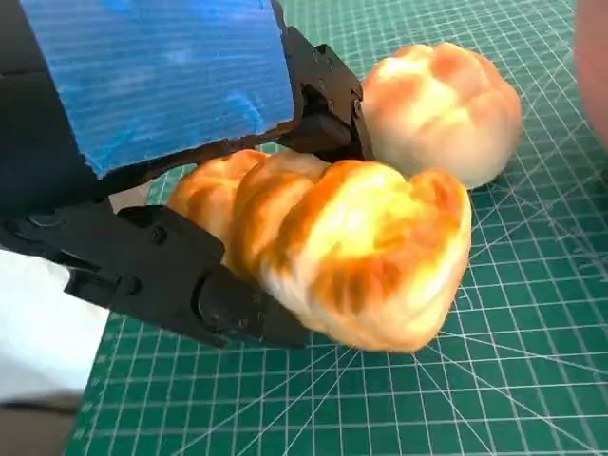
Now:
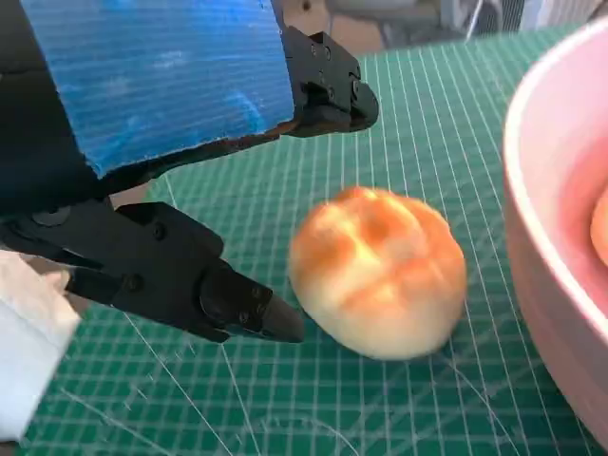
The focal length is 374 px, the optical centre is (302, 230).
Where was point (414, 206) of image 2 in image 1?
[471, 52]
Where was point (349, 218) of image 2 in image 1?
[416, 63]
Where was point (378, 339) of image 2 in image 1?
[452, 160]
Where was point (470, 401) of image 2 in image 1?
[531, 215]
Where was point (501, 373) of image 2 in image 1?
[554, 193]
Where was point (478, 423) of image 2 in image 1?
[540, 228]
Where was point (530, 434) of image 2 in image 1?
[586, 230]
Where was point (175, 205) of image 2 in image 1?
hidden
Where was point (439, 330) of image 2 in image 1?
[503, 152]
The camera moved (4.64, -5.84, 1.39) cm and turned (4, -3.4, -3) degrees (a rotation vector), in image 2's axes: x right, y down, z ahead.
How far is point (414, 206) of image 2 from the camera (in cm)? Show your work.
Match in image 1: (471, 52)
Lens distortion: small
Without the rotation = (471, 52) rotated by (-4, 3.4, 3) degrees = (501, 88)
Parallax in y = 88 - 206 = -118 px
Pixels from centre = 88 - 230 = -142 px
Depth = (focal length · move down - pixels from centre · move ahead) / parallax = (374 · (-5.84) - (-142) · 1.39) / (-118) = (-2184.16 - (-197.38)) / (-118) = -1986.78 / (-118) = 16.8 cm
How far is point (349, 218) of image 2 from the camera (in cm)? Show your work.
Match in image 1: (416, 63)
Lens distortion: small
Without the rotation = (416, 63) rotated by (-4, 3.4, 3) degrees = (445, 97)
Parallax in y = 97 - 218 = -121 px
Pixels from centre = 97 - 230 = -133 px
Depth = (focal length · move down - pixels from centre · move ahead) / parallax = (374 · (-5.84) - (-133) · 1.39) / (-121) = (-2184.16 - (-184.87)) / (-121) = -1999.29 / (-121) = 16.5 cm
